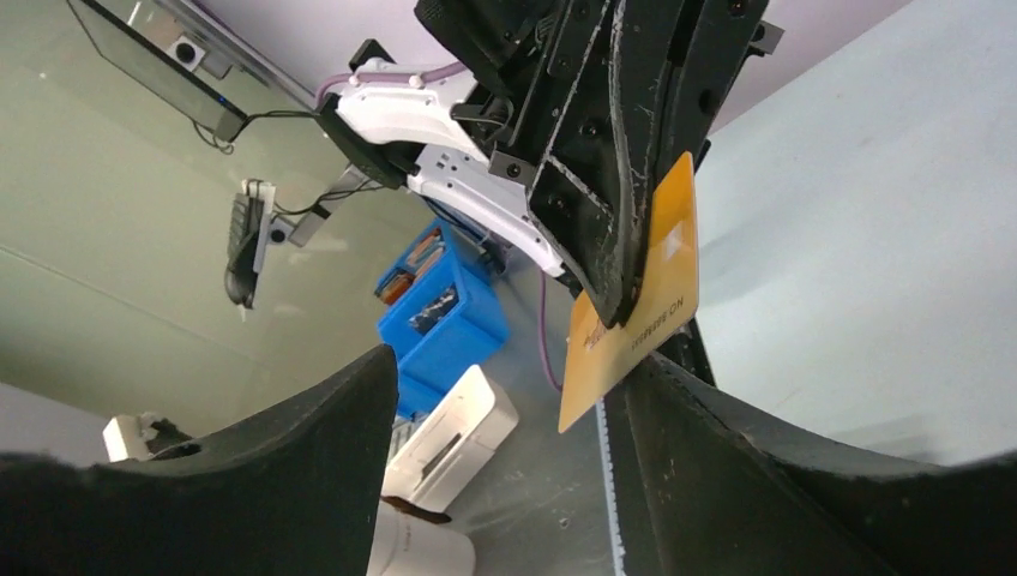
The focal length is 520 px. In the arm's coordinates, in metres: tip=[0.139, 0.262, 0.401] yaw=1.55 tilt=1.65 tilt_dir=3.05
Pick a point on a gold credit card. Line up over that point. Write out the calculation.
Gold credit card: at (605, 354)
Where the gripper would land: (574, 395)
Gap right in the picture ≈ 0.018 m
Gap up in the picture ≈ 0.001 m
Picture right, in the arm's axes = (cos(yaw), sin(yaw)) = (cos(1.55), sin(1.55)) = (0.021, 1.000)
Picture up, in the arm's axes = (-sin(yaw), cos(yaw)) = (-1.000, 0.021)
Move = gap right * picture right + gap up * picture up = 0.018 * (0.021, 1.000) + 0.001 * (-1.000, 0.021) = (-0.001, 0.018) m
Goal = tip + move = (0.139, 0.262) + (-0.001, 0.018) = (0.138, 0.280) m
Length of the move = sqrt((-0.001)^2 + 0.018^2) = 0.018 m
Lined up before the move (within 0.02 m)? 0.018 < 0.02, so yes
